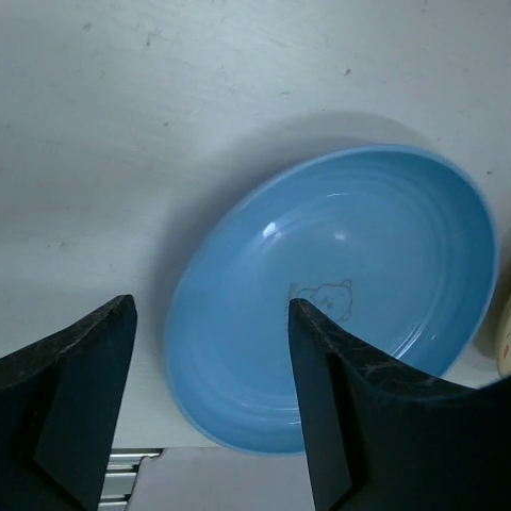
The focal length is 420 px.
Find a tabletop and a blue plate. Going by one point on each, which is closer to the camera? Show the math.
Tabletop: pixel (20, 128), depth ≈ 16.7 cm
Blue plate: pixel (372, 245), depth ≈ 24.0 cm
Compare the depths: 16.7 < 24.0
Answer: tabletop
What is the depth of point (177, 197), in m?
0.198
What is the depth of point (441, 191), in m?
0.219
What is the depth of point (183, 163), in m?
0.191
